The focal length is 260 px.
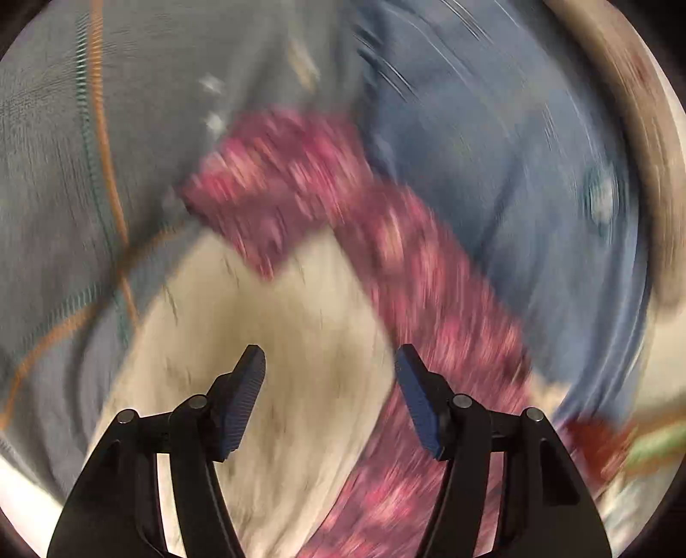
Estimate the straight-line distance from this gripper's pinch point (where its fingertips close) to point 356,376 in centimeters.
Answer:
8.7

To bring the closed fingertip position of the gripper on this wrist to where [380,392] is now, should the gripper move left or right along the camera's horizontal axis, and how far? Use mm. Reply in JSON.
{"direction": "right", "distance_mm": 42}

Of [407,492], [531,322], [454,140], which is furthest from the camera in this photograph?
[531,322]

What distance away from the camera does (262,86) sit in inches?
7.89

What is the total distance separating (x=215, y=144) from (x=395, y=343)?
0.792 ft

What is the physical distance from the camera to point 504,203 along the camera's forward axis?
0.301 meters

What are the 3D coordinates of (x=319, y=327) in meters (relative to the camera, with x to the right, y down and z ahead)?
(-0.010, 0.035, 0.200)

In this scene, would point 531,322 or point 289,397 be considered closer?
point 289,397

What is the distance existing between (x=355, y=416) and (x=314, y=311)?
0.299ft

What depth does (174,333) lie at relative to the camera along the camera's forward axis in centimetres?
14.4

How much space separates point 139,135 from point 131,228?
0.231 ft

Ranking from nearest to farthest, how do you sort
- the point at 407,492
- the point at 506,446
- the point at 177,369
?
1. the point at 506,446
2. the point at 177,369
3. the point at 407,492

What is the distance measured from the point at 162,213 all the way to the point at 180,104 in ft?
0.297

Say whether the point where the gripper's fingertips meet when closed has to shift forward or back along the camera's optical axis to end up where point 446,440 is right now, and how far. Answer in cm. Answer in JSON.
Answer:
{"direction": "back", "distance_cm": 6.7}

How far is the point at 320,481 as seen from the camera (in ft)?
0.516

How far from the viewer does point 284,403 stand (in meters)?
0.164

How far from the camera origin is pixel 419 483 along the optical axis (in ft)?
0.611

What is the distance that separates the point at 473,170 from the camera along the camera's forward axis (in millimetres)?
291

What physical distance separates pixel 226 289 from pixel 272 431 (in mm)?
101

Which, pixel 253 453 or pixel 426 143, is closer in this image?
pixel 253 453

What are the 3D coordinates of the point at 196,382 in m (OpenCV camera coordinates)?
(-0.085, 0.062, 0.139)

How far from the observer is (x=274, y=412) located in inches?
6.24

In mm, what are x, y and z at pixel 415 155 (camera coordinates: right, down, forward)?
(108, -164, 303)

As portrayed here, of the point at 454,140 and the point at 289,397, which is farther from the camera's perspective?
the point at 454,140

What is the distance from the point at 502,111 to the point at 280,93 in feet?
0.891

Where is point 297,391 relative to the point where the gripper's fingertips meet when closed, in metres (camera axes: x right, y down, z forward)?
(-0.024, 0.042, 0.042)

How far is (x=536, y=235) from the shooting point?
12.14 inches
